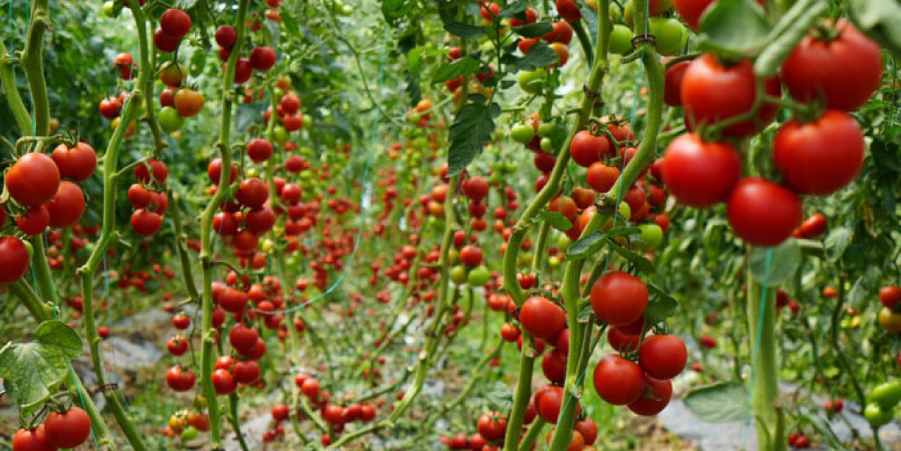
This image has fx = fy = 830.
Determine whether the cluster of tomatoes at (795, 141) is narrower than 10 centimeters. Return a boolean.
False

how far away is the ripe tomato at (726, 95) from the camera in this shot
Measure in centimeters.
50.7

Grasp planning: width of the ripening tomato at (834, 68), in centimeters?
6.2

